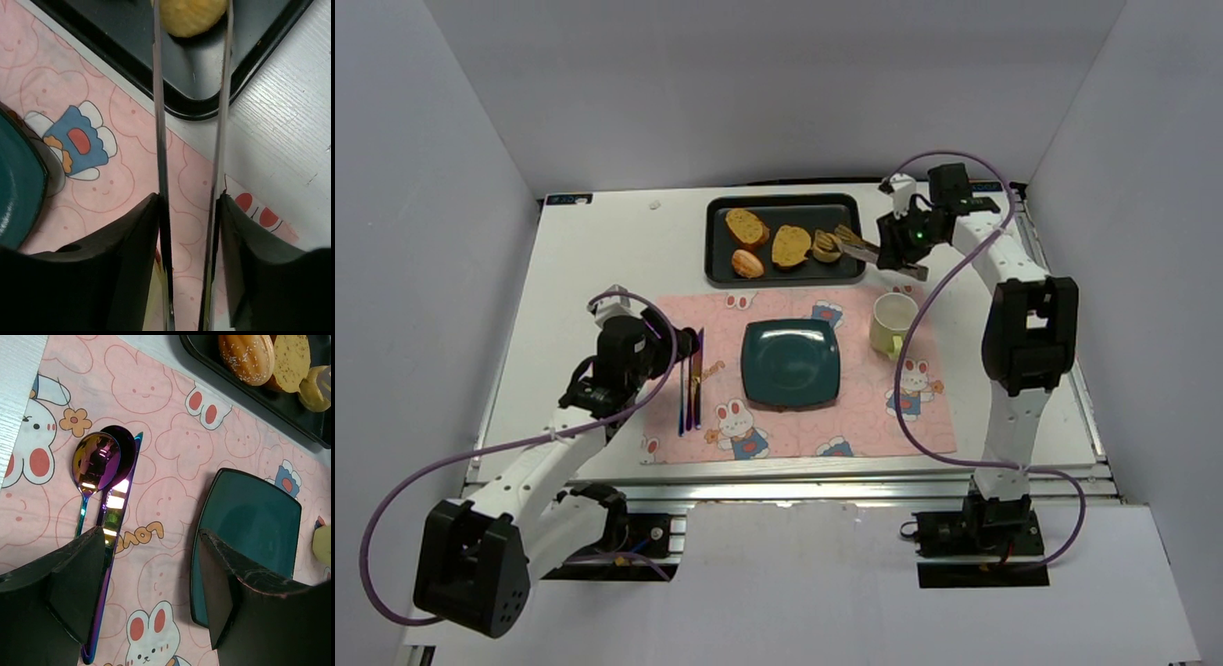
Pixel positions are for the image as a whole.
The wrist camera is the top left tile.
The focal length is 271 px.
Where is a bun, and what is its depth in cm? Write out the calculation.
Pixel: (189, 16)
Edge pixels: (160, 18), (220, 18)
Size in the image = 220 - 160 = 60 px
Actual size ~ 4.5 cm
Distance = focal length * actual size / size in the image = 271 * 4.5 / 60 = 20.3 cm
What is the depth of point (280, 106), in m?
0.218
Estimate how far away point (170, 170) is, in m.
0.241
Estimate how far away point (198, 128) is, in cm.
23.1
